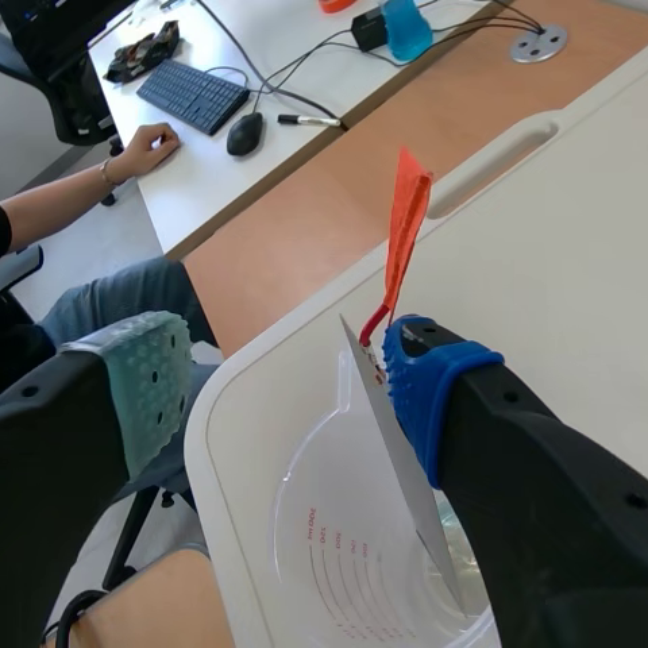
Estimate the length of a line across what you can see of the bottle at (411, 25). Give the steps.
Actual span ≈ 6.2 cm
Opposite edges: (388, 31), (427, 22)
Apparent span = sqrt((427 - 388)^2 + (31 - 22)^2) = 40 px
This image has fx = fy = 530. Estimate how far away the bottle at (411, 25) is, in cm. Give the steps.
Distance = focal length * actual span / apparent span = 530 * 6.2 / 40 = 82.2 cm
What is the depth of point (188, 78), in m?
1.129
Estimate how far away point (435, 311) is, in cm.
31.1
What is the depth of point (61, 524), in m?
0.073
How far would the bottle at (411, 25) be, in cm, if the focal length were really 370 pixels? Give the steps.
Distance = focal length * actual span / apparent span = 370 * 6.2 / 40 = 57.4 cm
